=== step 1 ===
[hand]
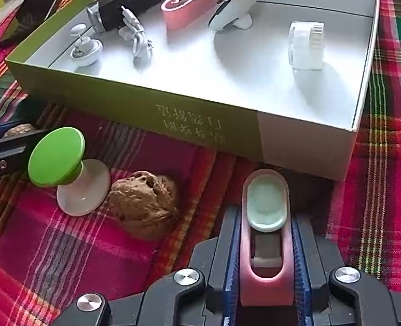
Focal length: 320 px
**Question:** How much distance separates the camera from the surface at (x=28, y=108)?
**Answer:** About 220 millimetres from the camera.

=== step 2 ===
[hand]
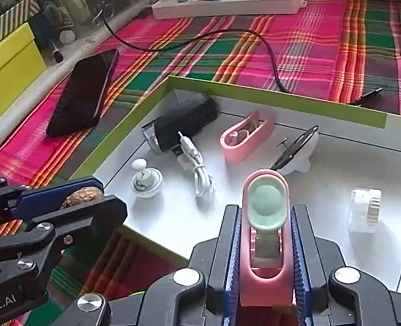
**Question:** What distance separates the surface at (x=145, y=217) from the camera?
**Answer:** Somewhere near 241 millimetres.

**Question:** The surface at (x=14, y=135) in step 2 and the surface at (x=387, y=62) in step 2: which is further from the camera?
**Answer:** Farther: the surface at (x=14, y=135) in step 2

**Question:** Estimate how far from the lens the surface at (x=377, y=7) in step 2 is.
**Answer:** 374 millimetres.

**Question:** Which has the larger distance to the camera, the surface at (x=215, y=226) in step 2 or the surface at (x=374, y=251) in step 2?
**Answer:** The surface at (x=215, y=226) in step 2 is deeper.

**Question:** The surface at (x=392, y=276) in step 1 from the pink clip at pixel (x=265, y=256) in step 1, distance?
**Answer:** About 53 millimetres, straight-line.

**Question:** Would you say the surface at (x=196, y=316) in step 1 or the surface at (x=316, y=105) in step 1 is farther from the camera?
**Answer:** The surface at (x=316, y=105) in step 1 lies farther out.

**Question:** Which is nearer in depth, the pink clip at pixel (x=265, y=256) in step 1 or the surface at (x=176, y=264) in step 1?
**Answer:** It looks like the pink clip at pixel (x=265, y=256) in step 1 is nearer.

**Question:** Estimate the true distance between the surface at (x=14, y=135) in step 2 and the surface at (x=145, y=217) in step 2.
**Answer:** I'd say 280 millimetres.

